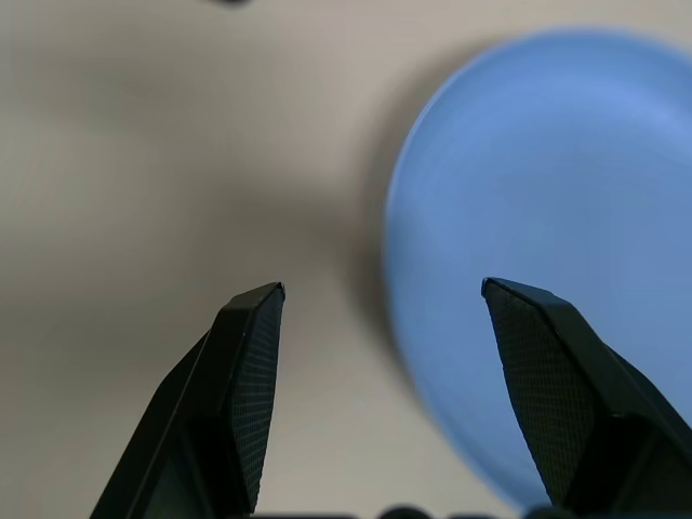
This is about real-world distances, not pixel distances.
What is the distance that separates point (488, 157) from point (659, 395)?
132 millimetres

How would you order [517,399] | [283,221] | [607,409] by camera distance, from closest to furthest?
1. [607,409]
2. [517,399]
3. [283,221]

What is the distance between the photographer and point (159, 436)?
60mm

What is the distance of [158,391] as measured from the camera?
0.068 metres

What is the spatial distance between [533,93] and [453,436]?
0.481ft

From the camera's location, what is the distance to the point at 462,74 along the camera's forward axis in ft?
0.561

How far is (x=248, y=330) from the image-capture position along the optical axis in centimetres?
7.5

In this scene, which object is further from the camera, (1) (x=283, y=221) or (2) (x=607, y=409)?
(1) (x=283, y=221)

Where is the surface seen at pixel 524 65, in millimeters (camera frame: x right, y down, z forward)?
(78, -84, 181)

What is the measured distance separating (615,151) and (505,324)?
0.146 metres

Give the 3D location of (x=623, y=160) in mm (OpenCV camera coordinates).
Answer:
(127, -46, 193)

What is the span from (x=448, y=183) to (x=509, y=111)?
4.7cm

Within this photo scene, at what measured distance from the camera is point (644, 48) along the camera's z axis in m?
0.188

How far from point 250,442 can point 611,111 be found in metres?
0.208

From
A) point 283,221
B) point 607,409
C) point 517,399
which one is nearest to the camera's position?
point 607,409

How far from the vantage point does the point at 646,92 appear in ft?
0.635

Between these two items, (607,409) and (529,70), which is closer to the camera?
(607,409)

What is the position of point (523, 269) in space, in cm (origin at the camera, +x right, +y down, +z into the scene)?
(7.3, 0.3, 17.2)

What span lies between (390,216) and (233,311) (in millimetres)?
95

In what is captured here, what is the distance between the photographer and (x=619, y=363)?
0.220ft

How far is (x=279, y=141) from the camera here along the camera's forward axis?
0.553 feet

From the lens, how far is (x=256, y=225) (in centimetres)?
16.0
